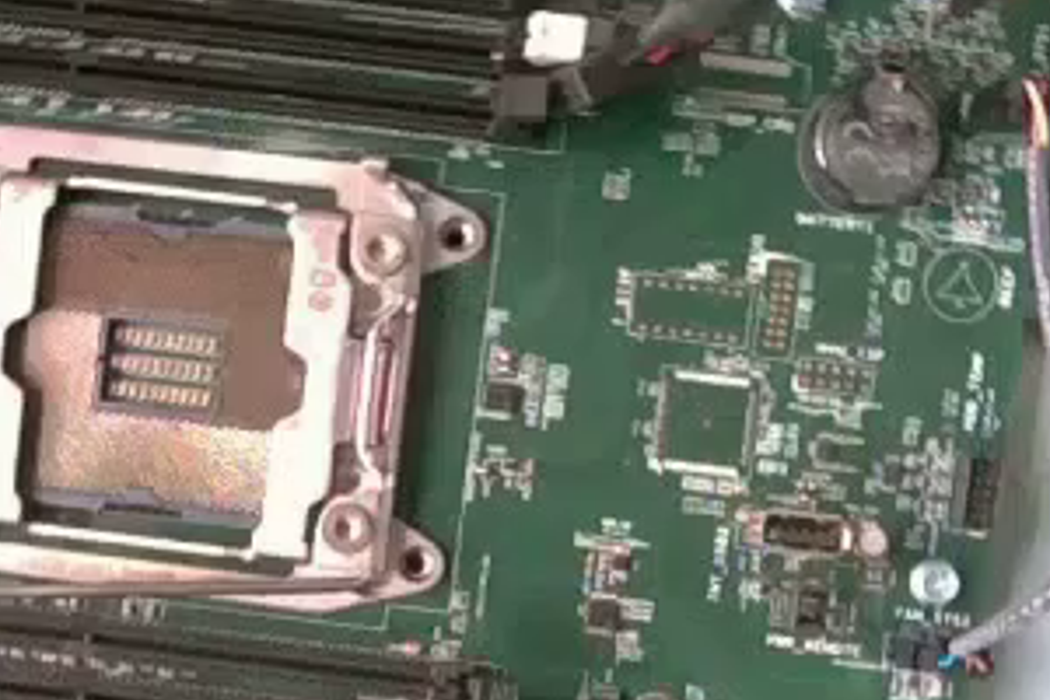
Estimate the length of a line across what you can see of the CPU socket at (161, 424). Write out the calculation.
Real span ≈ 7.7 cm
Endpoints: (145, 582), (191, 144)
Span in the image = √((191 − 145)² + (582 − 144)²) = 440 px
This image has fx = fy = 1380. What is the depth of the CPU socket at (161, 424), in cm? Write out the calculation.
Distance from the camera = focal length × real span ÷ span in the image = 1380 × 7.7 ÷ 440 = 24.1 cm
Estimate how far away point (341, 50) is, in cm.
23.9
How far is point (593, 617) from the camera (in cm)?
24.2
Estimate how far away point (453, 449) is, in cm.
24.1
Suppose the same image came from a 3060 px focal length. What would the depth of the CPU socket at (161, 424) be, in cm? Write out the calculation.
Distance from the camera = focal length × real span ÷ span in the image = 3060 × 7.7 ÷ 440 = 53.5 cm
